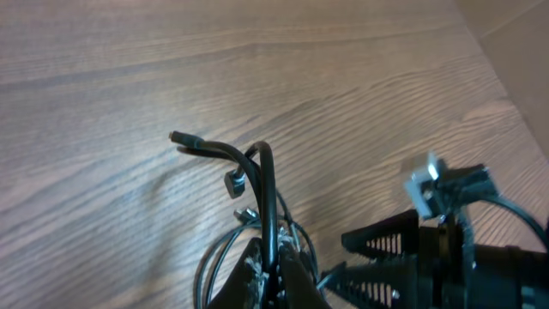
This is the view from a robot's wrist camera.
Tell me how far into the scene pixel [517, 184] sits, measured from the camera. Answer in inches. about 23 inches
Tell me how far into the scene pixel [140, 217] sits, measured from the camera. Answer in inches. about 10 inches
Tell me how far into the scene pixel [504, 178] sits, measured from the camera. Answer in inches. about 22 inches
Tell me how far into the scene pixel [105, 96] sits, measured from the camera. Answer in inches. about 11 inches
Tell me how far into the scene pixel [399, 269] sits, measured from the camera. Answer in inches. about 8 inches
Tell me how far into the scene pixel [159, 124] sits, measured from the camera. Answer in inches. about 12 inches
